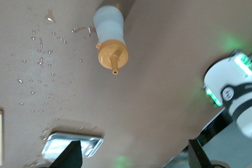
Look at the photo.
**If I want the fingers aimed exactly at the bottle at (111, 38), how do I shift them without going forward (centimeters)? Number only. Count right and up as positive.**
[-5.2, 10.8]

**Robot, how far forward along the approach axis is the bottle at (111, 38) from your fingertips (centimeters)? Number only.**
17.1

